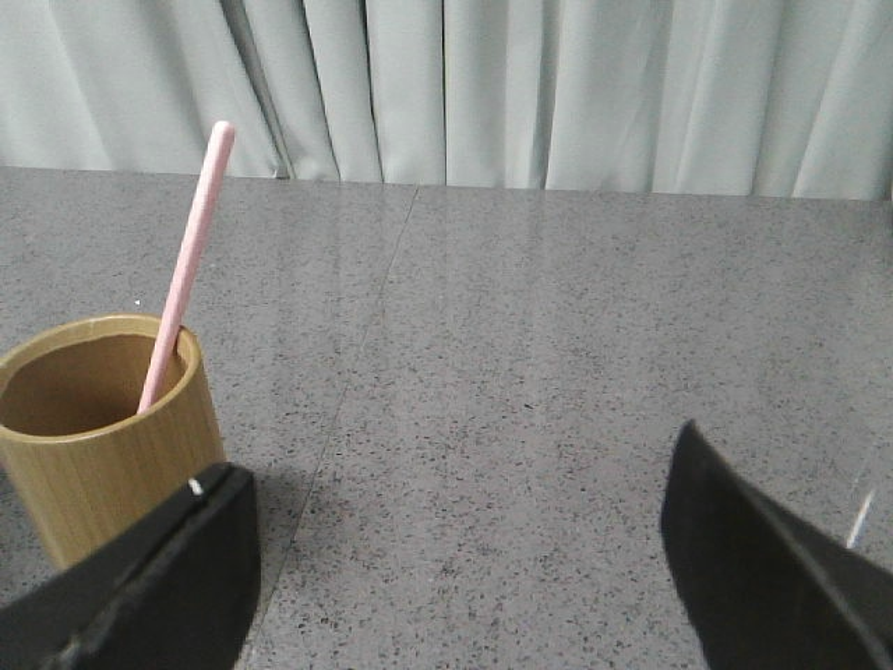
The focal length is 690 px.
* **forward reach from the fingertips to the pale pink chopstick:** 17.9 centimetres
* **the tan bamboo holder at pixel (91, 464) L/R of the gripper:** Left
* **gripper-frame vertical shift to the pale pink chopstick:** Up: 4.4 centimetres
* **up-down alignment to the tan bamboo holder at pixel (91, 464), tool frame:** Down: 6.7 centimetres
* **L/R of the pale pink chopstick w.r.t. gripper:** Left
